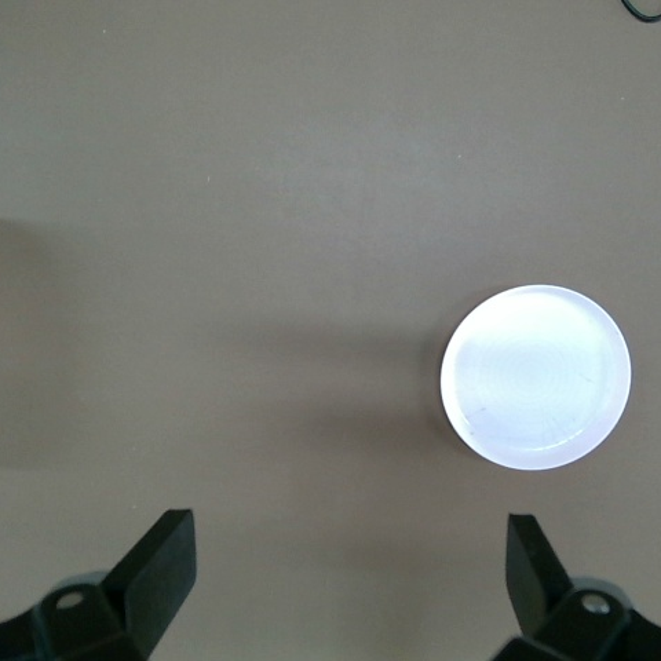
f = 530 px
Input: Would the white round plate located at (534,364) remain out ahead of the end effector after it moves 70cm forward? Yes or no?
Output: no
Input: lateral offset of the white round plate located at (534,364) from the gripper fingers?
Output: 16cm right
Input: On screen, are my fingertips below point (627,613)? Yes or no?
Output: no
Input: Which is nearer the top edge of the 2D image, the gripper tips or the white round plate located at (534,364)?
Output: the white round plate located at (534,364)
